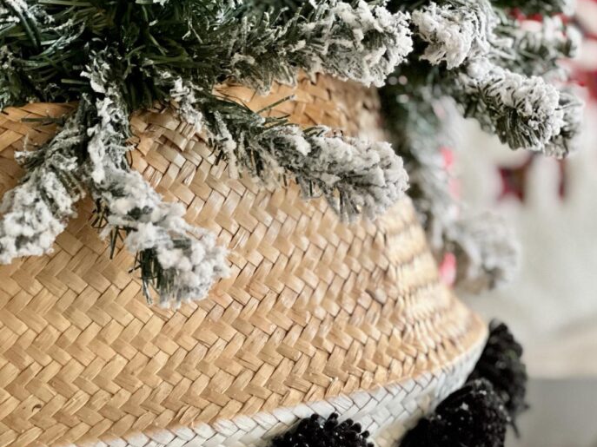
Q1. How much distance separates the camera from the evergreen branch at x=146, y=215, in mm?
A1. approx. 539mm

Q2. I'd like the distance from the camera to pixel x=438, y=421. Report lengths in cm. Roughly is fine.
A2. approx. 65cm

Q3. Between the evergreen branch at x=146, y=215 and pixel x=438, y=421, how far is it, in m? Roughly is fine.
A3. approx. 0.18m

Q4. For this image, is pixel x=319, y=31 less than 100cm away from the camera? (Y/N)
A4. Y

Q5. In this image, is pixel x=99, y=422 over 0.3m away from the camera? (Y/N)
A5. Y

